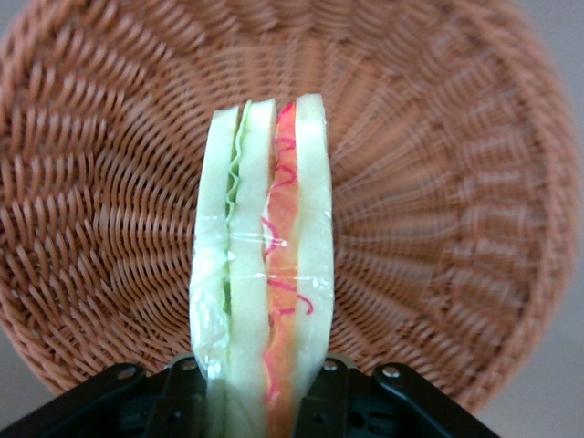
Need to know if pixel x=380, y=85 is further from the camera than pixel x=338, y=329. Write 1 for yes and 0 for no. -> 0
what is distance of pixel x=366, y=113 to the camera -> 7.7in
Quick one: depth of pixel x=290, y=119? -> 5.2in
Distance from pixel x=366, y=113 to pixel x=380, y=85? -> 0.6in
